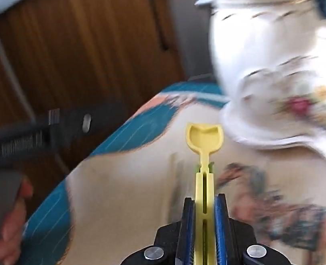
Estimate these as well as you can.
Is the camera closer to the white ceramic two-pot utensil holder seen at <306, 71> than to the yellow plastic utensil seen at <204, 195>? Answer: nope
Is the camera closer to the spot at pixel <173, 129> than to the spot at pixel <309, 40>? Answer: nope
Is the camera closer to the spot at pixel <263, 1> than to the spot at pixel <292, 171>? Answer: yep
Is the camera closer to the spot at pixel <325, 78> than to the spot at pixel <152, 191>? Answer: yep
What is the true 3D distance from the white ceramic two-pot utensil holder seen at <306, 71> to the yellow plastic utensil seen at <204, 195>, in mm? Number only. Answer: 118
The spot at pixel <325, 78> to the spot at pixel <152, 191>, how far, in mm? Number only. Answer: 176
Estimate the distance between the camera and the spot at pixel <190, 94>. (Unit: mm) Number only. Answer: 337
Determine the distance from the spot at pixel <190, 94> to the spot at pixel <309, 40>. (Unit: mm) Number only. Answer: 201
